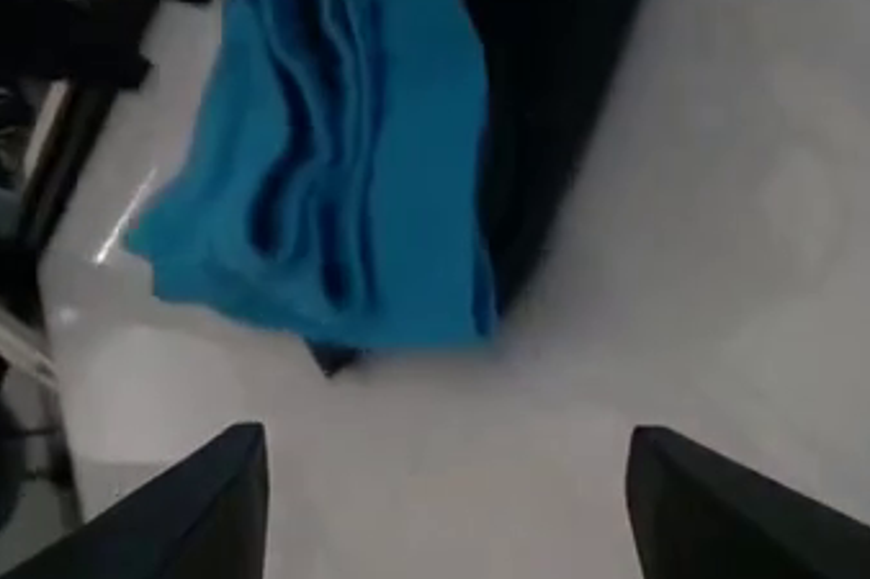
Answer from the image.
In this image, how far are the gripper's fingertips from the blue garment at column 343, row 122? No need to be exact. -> approx 18 cm
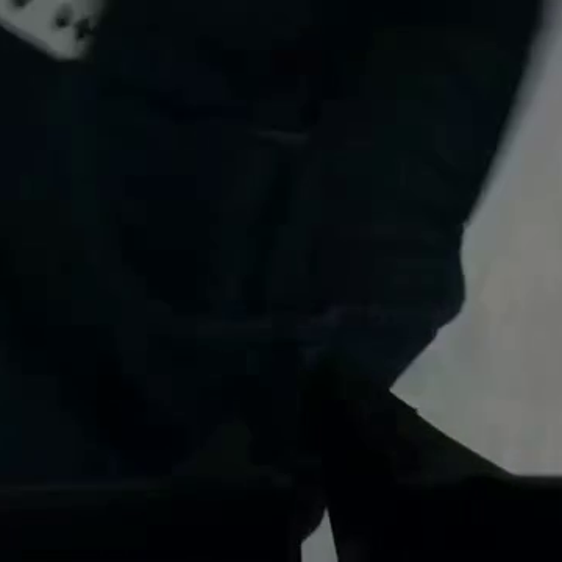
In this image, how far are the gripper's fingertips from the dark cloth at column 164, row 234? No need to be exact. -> approx 6 cm
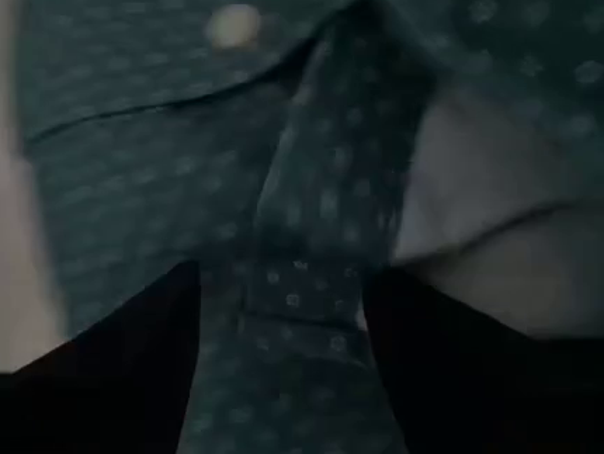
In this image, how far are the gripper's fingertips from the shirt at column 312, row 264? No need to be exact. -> approx 1 cm
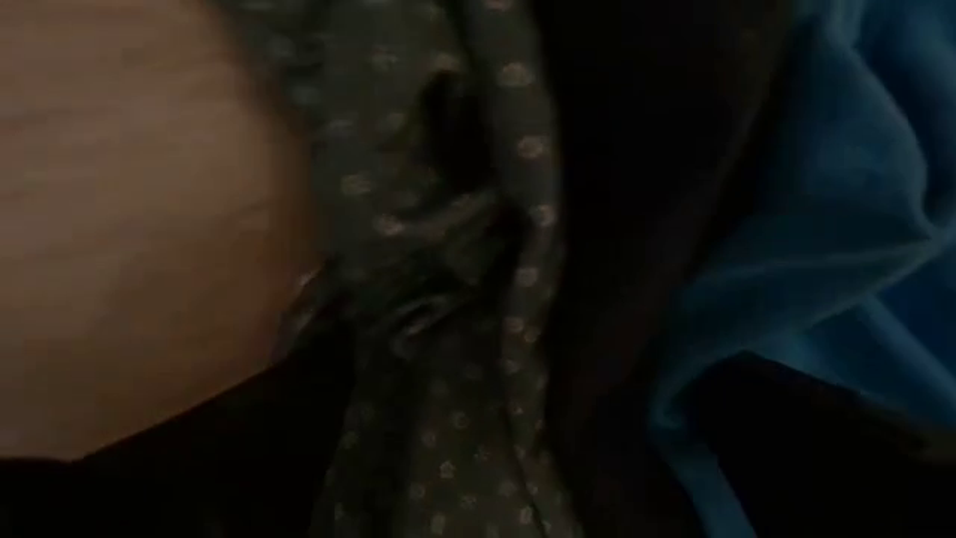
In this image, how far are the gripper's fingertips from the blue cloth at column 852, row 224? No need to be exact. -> approx 7 cm
